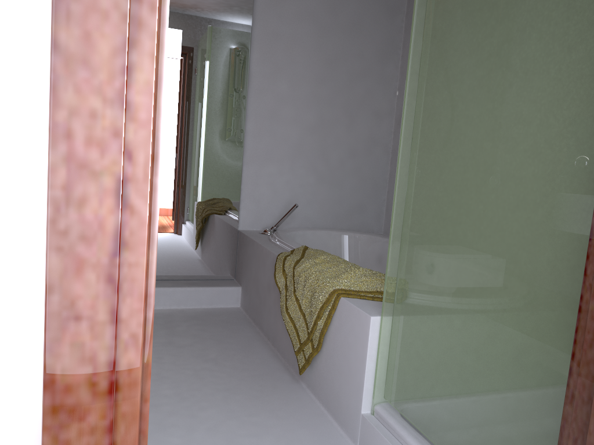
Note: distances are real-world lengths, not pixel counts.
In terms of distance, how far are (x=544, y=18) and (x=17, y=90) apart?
106 cm

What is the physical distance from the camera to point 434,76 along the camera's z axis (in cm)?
146

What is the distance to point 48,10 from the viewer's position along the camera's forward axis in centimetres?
44

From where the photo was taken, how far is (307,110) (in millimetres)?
3317

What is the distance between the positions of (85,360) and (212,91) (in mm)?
2796

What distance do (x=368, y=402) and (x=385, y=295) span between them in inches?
14.5

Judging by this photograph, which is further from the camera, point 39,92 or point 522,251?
point 522,251

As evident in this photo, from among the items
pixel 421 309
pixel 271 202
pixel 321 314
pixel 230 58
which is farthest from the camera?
pixel 271 202

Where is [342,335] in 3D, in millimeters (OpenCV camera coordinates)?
(161, 400, 1815)

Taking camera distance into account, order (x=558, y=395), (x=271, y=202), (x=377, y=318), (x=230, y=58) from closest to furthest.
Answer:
(x=558, y=395), (x=377, y=318), (x=230, y=58), (x=271, y=202)

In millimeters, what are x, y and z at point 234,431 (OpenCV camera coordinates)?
(-212, 705, 1734)

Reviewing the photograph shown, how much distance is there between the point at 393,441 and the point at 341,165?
2.20 meters

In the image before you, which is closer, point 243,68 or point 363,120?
point 243,68

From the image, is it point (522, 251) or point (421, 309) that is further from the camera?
point (421, 309)

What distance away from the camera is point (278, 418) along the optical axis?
1.85 metres

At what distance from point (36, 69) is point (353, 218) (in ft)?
10.4

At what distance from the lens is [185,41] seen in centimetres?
298

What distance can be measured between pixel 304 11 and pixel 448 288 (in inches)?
94.7

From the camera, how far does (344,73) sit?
3.37 meters

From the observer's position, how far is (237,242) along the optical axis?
327cm

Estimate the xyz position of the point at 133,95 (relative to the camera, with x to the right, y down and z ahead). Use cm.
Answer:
(-14, -11, 43)

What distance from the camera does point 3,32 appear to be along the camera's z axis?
0.43m

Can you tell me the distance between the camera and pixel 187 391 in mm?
1989
